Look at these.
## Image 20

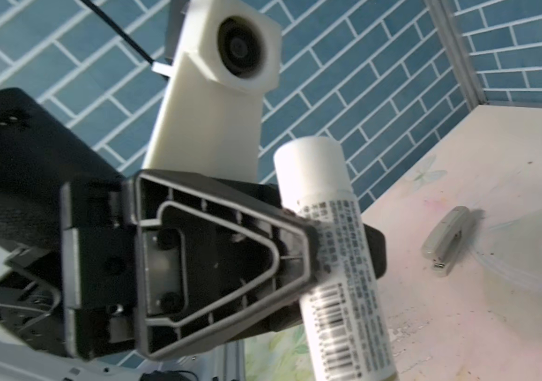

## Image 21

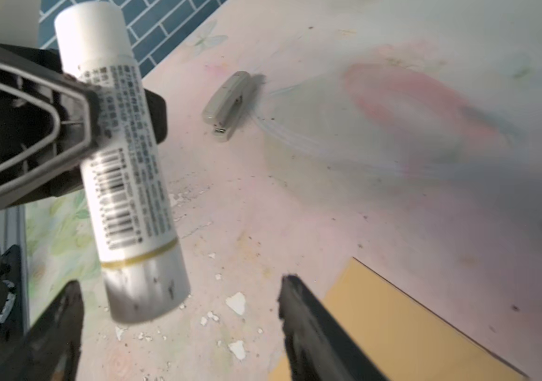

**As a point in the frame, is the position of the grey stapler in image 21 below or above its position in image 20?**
above

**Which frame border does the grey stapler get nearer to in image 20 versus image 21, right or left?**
right

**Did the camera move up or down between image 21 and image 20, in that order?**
up

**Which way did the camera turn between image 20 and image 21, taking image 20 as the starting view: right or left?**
right

